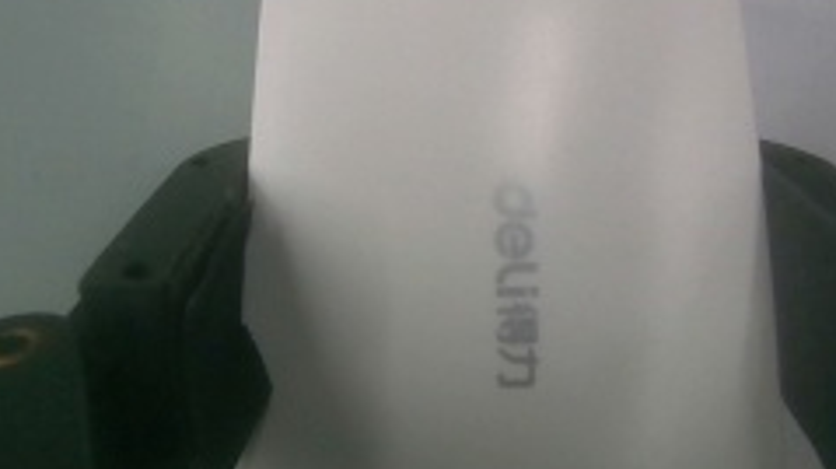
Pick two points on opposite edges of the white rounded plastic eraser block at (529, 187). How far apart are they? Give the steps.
Actual size ≈ 5.3 cm
Opposite edges: (253, 187), (757, 187)
Size in the image = 757 - 253 = 504 px
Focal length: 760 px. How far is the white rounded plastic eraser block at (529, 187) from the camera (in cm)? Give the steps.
Depth = focal length * actual size / size in the image = 760 * 5.3 / 504 = 8.0 cm
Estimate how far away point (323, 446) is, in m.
0.070
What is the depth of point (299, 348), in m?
0.073
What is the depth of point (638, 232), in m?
0.076
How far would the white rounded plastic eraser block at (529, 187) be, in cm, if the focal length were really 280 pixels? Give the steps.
Depth = focal length * actual size / size in the image = 280 * 5.3 / 504 = 2.9 cm
